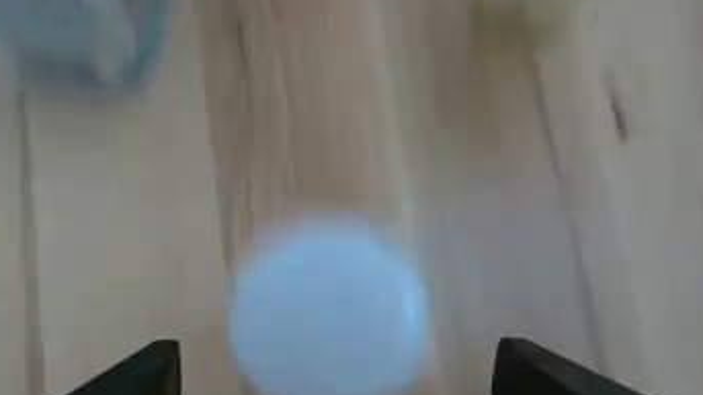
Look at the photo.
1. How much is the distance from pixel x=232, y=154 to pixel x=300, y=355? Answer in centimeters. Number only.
8.0
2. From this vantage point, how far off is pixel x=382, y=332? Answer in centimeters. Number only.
9.1
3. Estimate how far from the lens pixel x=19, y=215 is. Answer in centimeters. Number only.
15.2
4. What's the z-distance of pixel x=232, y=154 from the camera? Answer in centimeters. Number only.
15.9
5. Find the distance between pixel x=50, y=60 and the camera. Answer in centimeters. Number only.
14.7
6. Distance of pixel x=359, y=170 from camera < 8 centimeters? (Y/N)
N.
